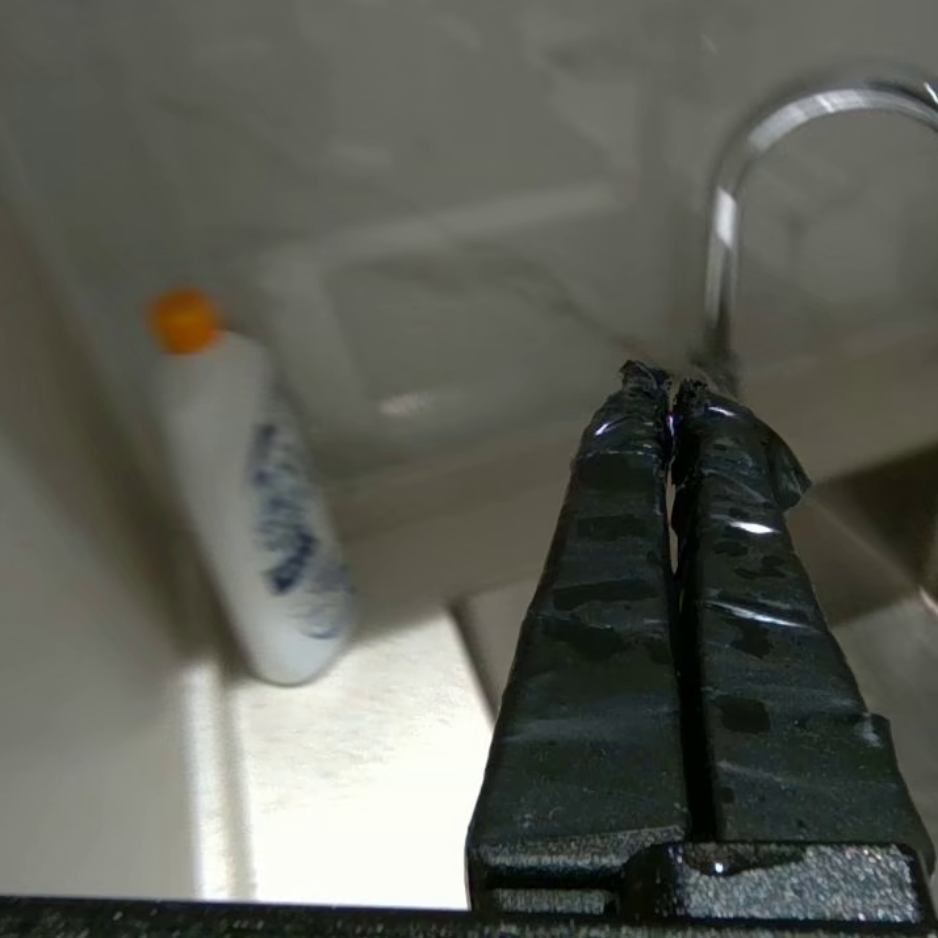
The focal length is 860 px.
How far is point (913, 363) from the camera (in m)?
0.794
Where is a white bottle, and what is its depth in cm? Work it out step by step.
Pixel: (255, 506)
Endpoints: (184, 506), (306, 462)
Size in pixels = sqrt((306 - 184)**2 + (506 - 462)**2) = 130 px
Actual size ~ 7.1 cm
Distance from the camera = focal length * actual size / size in pixels = 860 * 7.1 / 130 = 47.0 cm
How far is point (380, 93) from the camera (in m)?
0.515
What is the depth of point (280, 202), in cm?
52.9
